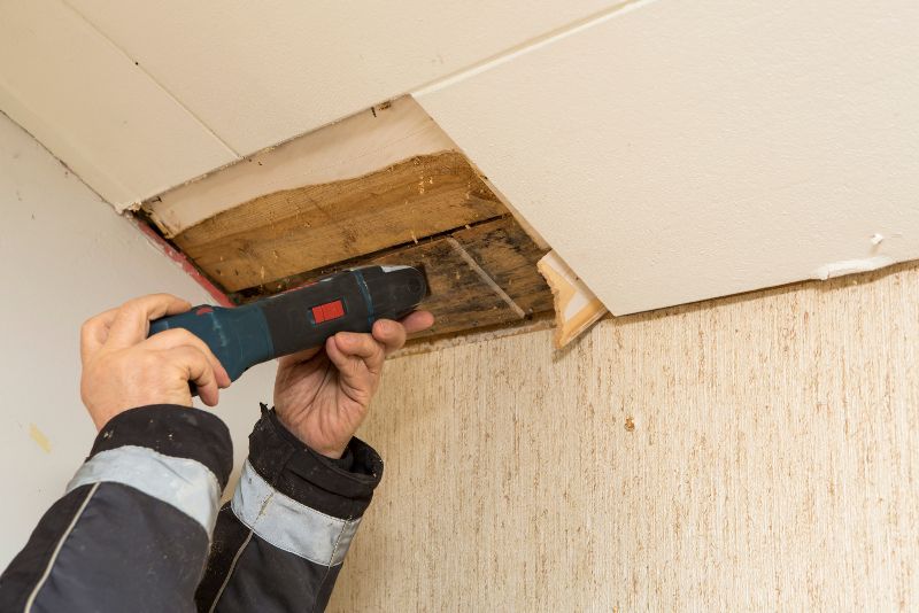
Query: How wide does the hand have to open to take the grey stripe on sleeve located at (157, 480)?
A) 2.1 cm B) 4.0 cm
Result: B)
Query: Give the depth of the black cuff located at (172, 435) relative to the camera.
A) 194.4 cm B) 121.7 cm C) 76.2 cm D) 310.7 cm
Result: B)
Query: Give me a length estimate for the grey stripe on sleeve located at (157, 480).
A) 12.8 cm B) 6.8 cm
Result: A)
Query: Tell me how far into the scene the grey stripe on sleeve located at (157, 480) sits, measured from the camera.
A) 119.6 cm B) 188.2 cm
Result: A)
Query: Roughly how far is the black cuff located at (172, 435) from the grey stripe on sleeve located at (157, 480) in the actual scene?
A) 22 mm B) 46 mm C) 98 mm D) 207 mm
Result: B)
